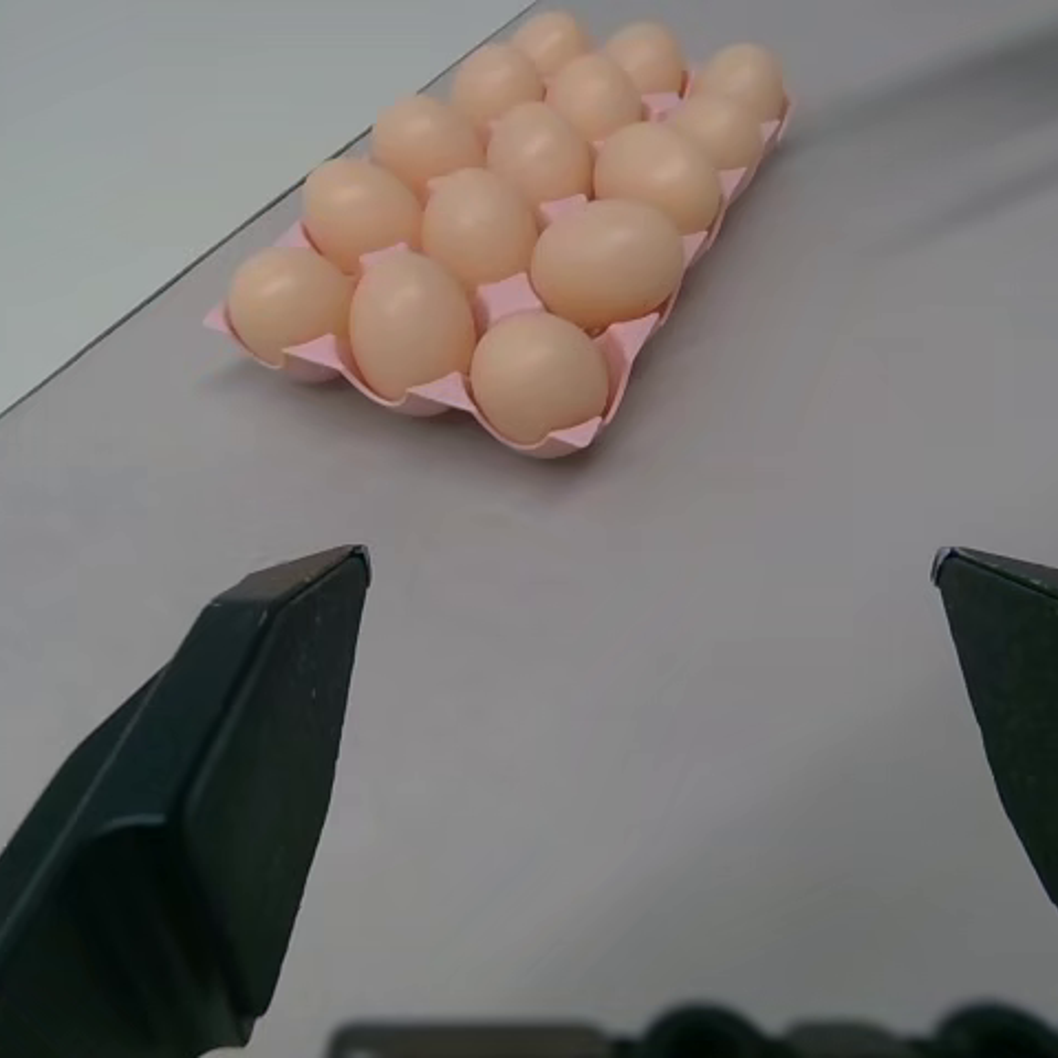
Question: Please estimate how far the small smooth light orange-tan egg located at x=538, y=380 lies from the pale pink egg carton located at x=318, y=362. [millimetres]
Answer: about 67 millimetres

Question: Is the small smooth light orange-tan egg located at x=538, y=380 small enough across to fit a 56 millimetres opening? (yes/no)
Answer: yes

